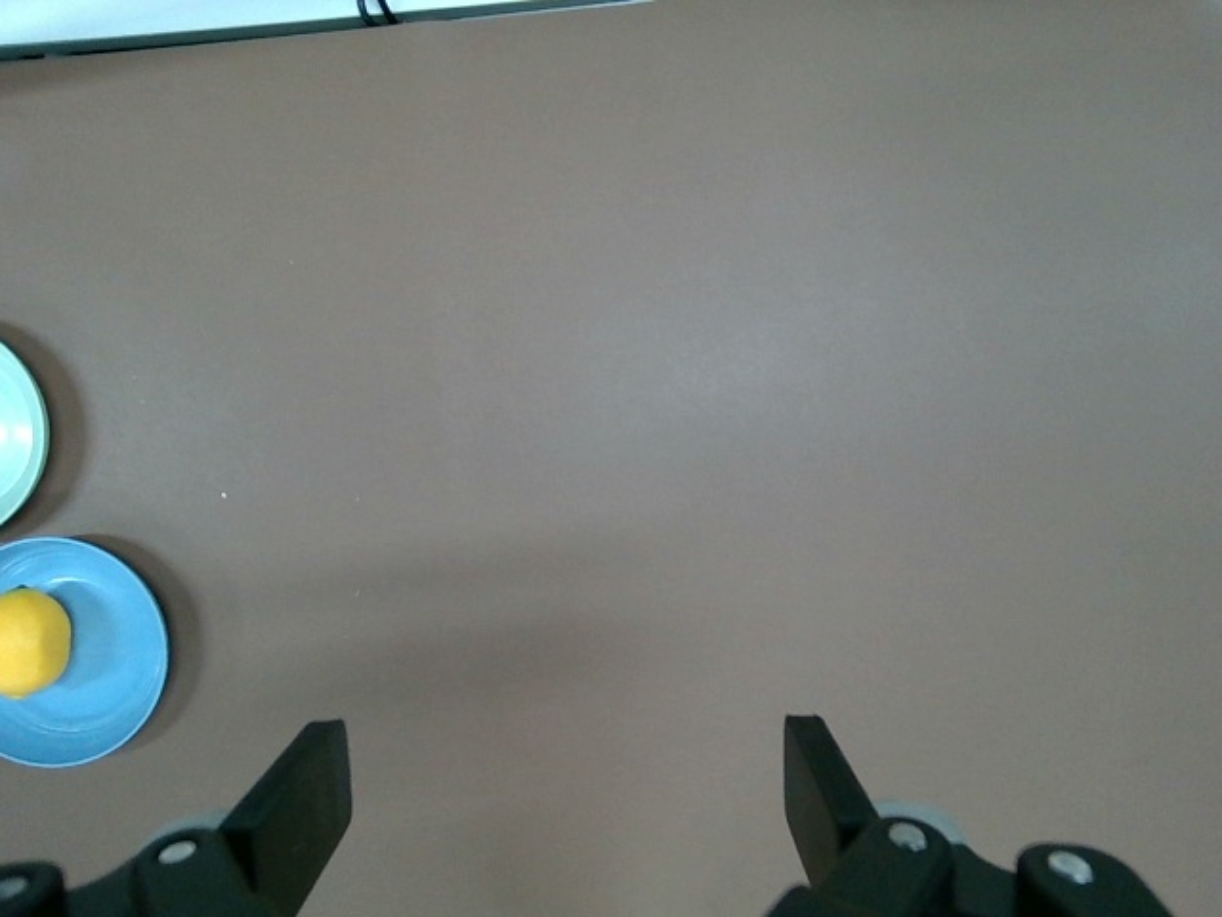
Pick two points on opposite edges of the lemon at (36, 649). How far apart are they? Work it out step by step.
Physical span ≈ 8.4 cm
Edge pixels: (36, 589), (36, 692)
Span in pixels = 692 - 589 = 103 px
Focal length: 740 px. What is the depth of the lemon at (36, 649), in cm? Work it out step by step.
Distance from the camera = focal length · physical span / span in pixels = 740 · 8.4 / 103 = 60.3 cm
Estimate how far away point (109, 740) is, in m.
0.634
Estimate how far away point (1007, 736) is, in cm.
64.4
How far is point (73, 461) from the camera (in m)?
0.642
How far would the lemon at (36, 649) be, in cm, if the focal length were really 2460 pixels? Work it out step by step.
Distance from the camera = focal length · physical span / span in pixels = 2460 · 8.4 / 103 = 200.6 cm
